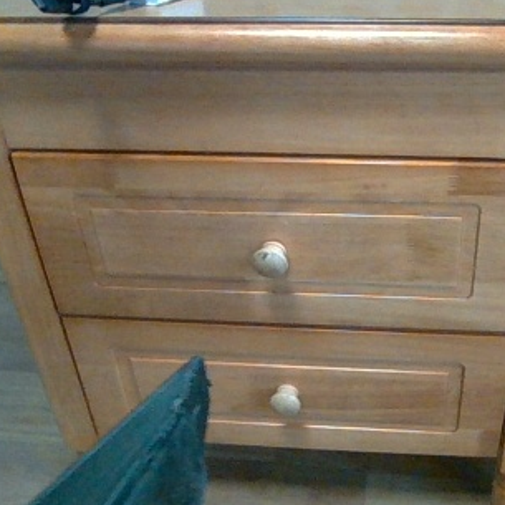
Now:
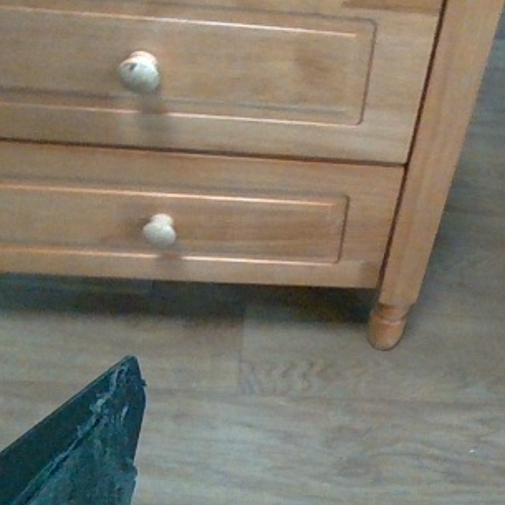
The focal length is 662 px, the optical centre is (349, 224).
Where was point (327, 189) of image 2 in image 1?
[442, 359]
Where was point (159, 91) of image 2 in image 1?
[287, 275]
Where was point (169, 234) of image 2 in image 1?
[294, 403]
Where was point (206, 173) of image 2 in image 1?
[328, 345]
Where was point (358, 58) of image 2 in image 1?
[465, 238]
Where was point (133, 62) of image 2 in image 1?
[265, 251]
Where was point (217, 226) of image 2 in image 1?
[339, 395]
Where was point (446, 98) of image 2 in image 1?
out of view
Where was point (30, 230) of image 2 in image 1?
hidden
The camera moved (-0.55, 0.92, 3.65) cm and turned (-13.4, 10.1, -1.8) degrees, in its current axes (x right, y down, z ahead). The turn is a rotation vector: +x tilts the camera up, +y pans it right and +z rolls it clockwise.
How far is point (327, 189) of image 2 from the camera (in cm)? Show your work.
In image 1: (442, 359)
Lens distortion: small
Corrected for the turn = (442, 359) rotated by (13.4, -10.1, 1.8) degrees = (322, 202)
Parallax in y = 202 − 189 = 13 px
Pixels from centre = 202 − 224 = -22 px
Depth = (focal length × move down − pixels from centre × move ahead) / parallax = (662 × 0.92 − (-22) × 3.65) / 13 = (609.04 − (-80.3)) / 13 = 689.34 / 13 = 53.0 cm
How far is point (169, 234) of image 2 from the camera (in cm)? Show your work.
In image 1: (294, 403)
Lens distortion: small
Corrected for the turn = (294, 403) rotated by (13.4, -10.1, 1.8) degrees = (174, 243)
Parallax in y = 243 − 234 = 9 px, too small to triangulate
Depth ≈ 54.4 cm
